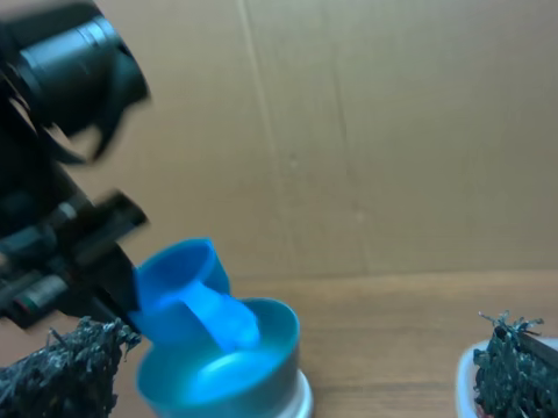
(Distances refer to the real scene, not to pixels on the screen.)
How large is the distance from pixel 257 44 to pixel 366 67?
0.187 m

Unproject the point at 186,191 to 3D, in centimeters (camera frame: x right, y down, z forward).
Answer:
(-18.6, -3.7, 78.2)

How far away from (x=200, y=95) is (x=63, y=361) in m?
0.673

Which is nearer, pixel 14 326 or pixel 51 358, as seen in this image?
pixel 51 358

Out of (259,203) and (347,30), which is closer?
(347,30)

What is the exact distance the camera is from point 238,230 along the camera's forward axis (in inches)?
29.91

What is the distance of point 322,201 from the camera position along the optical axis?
2.187 ft

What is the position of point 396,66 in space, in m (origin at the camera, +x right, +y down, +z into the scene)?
(0.176, -0.212, 0.548)

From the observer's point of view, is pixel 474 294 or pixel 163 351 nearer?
pixel 163 351

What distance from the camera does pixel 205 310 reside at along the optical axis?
251mm

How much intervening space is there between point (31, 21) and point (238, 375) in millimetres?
375

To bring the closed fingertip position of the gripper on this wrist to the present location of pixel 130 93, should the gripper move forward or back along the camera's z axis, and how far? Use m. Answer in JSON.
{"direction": "forward", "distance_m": 0.144}

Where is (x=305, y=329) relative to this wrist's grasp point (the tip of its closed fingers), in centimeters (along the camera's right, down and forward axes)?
(3.3, 14.5, 46.7)

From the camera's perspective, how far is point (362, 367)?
45.0 cm

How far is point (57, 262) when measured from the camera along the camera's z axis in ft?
0.789

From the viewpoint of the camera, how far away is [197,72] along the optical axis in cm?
68.6

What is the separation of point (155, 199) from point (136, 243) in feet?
0.441

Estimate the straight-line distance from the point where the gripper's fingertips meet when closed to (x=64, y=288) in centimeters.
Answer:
20.3

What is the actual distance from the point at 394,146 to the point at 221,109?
1.036 ft

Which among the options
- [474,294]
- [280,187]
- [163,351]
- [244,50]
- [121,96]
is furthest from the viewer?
[280,187]

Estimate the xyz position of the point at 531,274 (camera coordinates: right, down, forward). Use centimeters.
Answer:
(37.9, 9.9, 53.7)

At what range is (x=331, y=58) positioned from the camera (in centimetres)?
58.3

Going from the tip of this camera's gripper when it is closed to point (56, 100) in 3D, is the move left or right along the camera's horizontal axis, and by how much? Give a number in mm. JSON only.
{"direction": "left", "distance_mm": 130}

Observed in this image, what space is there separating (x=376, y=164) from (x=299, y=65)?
0.203m

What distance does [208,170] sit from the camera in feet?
2.440

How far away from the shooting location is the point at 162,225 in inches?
33.02

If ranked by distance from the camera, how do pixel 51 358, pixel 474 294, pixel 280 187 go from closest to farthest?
pixel 51 358 → pixel 474 294 → pixel 280 187
